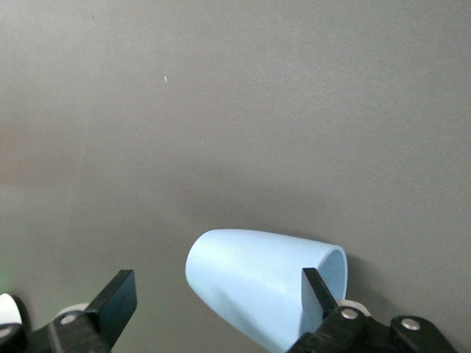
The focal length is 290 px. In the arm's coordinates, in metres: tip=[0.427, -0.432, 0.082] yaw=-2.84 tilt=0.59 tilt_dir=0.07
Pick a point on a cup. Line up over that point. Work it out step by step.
Cup: at (257, 282)
Where the gripper would land: (238, 278)
Offset right in the picture ≈ 0.015 m
Offset up in the picture ≈ 0.000 m
Picture right, in the arm's axes = (cos(yaw), sin(yaw)) = (cos(-2.84), sin(-2.84)) = (-0.955, -0.297)
Picture up, in the arm's axes = (-sin(yaw), cos(yaw)) = (0.297, -0.955)
Move = offset right * picture right + offset up * picture up = 0.015 * (-0.955, -0.297) + 0.000 * (0.297, -0.955) = (-0.014, -0.004) m
Goal = tip + move = (0.427, -0.432) + (-0.014, -0.004) = (0.413, -0.436) m
Length of the move = sqrt((-0.014)^2 + (-0.004)^2) = 0.015 m
Already lined up (within 0.02 m)? 0.015 < 0.02, so yes
